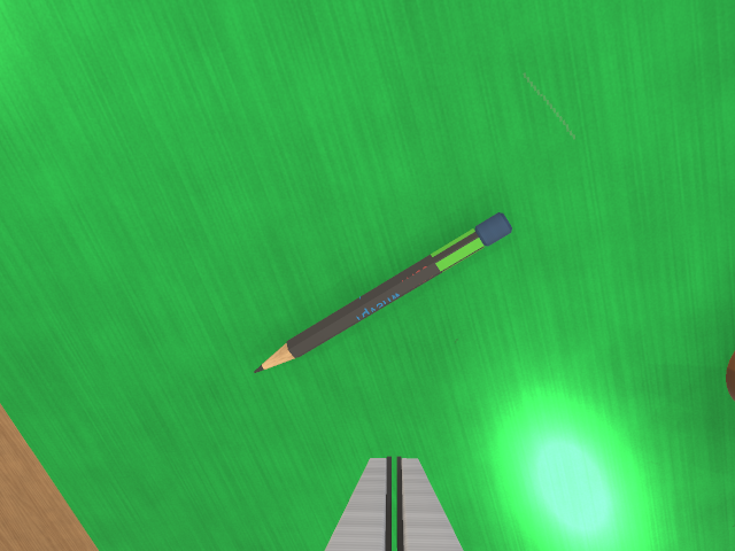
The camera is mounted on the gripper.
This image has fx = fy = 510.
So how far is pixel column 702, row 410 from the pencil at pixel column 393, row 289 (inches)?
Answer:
Approximately 5.2 inches.
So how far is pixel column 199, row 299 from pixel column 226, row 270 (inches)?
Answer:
Approximately 0.6 inches.
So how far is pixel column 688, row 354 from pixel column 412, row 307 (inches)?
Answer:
Approximately 4.1 inches.
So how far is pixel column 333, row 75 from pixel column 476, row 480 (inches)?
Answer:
Approximately 6.6 inches.
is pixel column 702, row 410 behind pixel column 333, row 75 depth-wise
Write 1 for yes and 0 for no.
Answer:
1
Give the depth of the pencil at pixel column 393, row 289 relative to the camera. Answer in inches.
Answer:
Depth: 6.9 inches.
